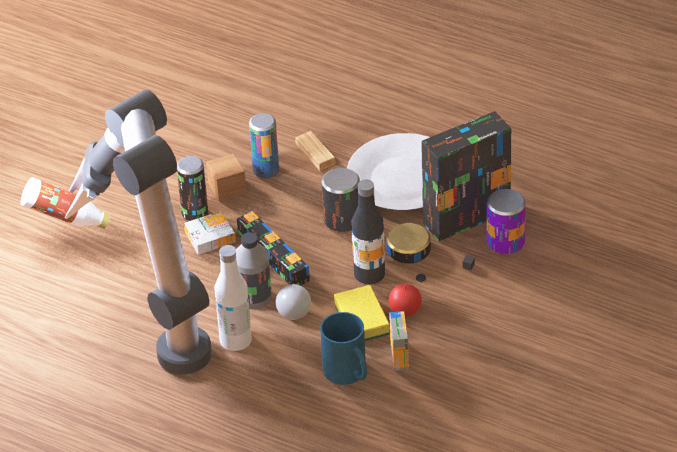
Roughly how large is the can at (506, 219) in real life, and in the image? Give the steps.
Actual size: about 12.6 cm
Edge pixels: (506, 189), (506, 253)
Size in pixels = 253 - 189 = 64 px
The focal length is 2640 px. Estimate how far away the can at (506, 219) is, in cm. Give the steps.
Depth = focal length * actual size / size in pixels = 2640 * 12.6 / 64 = 519.8 cm
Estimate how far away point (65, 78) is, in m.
5.529
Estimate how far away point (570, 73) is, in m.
5.480
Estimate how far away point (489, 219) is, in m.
5.056
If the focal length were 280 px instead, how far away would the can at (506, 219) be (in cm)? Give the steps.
Depth = focal length * actual size / size in pixels = 280 * 12.6 / 64 = 55.1 cm
